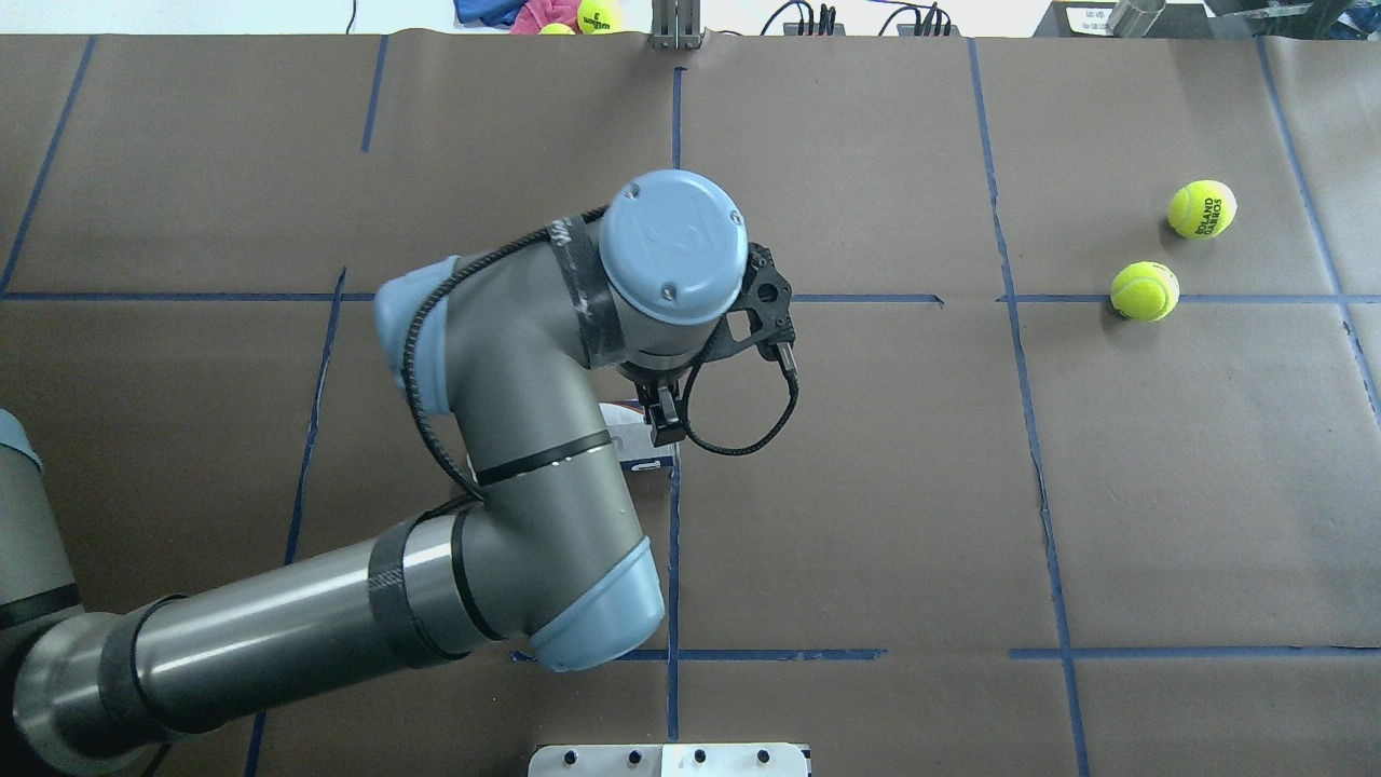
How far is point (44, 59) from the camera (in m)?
1.02
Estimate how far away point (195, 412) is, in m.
0.84
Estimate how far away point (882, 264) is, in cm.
91.6
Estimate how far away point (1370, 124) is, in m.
0.99
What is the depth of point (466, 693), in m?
0.74
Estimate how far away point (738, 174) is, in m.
0.96
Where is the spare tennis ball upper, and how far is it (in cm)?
(593, 16), 112.4 cm
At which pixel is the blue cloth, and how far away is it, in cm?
(500, 13), 117.1 cm
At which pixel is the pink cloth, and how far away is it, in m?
(535, 14), 1.160 m
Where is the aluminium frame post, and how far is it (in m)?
(674, 24), 0.990 m
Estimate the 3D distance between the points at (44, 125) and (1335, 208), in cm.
164.7
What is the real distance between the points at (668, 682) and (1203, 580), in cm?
56.7
